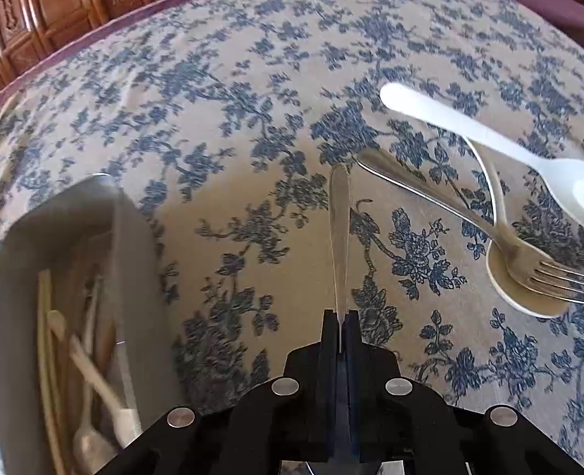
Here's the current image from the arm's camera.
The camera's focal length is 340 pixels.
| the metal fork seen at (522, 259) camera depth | 16.2 cm. |
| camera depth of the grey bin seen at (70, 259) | 22.5 cm. |
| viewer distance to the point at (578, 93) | 24.6 cm. |
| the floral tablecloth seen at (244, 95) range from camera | 28.7 cm. |
